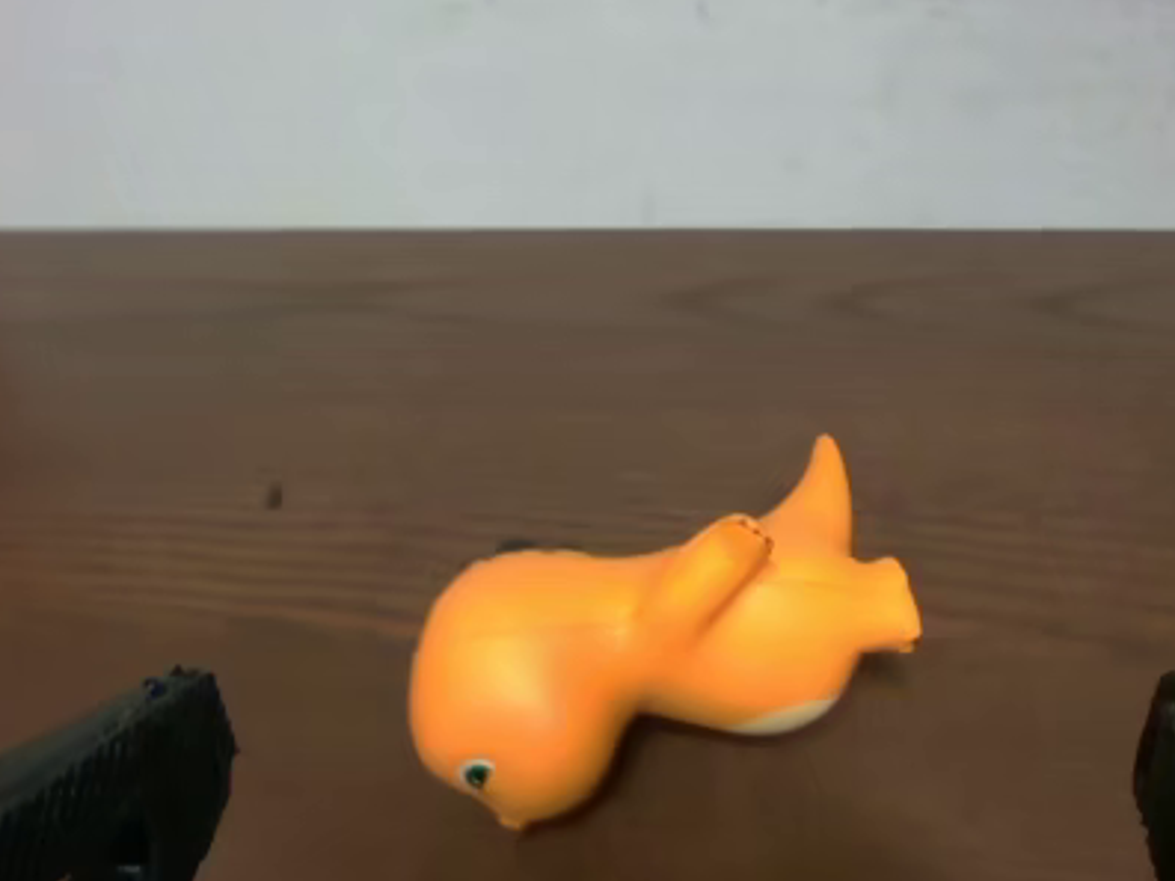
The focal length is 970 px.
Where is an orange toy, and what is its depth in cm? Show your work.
Pixel: (710, 633)
Edge pixels: (412, 726), (870, 560)
Span in pixels = √((870 - 412)² + (726 - 560)²) = 487 px
Actual span ≈ 13.1 cm
Distance = focal length × actual span / span in pixels = 970 × 13.1 / 487 = 26.1 cm
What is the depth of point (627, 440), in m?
0.421
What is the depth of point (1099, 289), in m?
0.530
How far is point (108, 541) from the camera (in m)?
0.374
